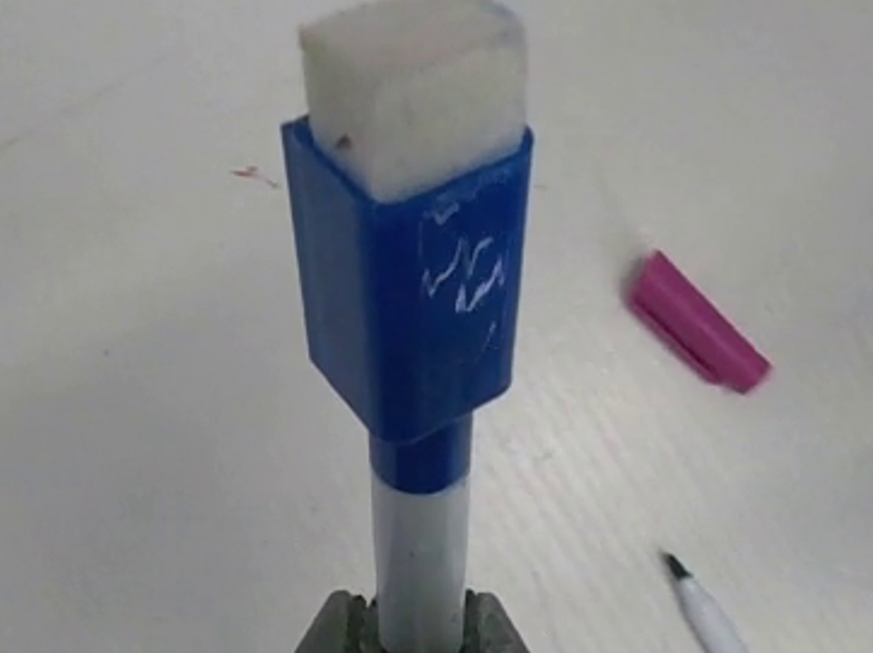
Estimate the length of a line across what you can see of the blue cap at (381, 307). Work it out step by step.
Real size ≈ 1.6 cm
Edges: (305, 303), (514, 314)
Apparent size = √((514 - 305)² + (314 - 303)²) = 209 px
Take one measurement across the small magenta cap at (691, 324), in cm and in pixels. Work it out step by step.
Real size ≈ 4.1 cm
Edges: (640, 273), (754, 387)
Apparent size = √((754 - 640)² + (387 - 273)²) = 161 px
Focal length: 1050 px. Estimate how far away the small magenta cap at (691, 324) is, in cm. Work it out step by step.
Depth = focal length × real size / apparent size = 1050 × 4.1 / 161 = 26.7 cm
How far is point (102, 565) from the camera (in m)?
0.262
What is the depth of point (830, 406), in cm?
27.2
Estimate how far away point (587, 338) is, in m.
0.267
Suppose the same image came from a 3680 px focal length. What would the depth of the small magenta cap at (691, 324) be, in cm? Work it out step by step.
Depth = focal length × real size / apparent size = 3680 × 4.1 / 161 = 93.7 cm
